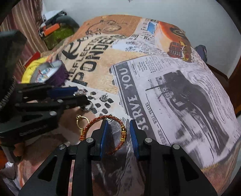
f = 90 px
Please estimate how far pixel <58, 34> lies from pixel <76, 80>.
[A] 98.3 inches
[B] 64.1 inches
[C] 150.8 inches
[B] 64.1 inches
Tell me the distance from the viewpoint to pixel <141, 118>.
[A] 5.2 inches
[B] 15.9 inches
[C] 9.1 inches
[A] 5.2 inches
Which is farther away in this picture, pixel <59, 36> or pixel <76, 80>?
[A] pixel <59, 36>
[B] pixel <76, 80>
[A] pixel <59, 36>
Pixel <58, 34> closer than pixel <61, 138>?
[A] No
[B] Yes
[A] No
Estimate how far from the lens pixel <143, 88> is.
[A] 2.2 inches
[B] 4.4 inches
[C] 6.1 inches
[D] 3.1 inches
[C] 6.1 inches
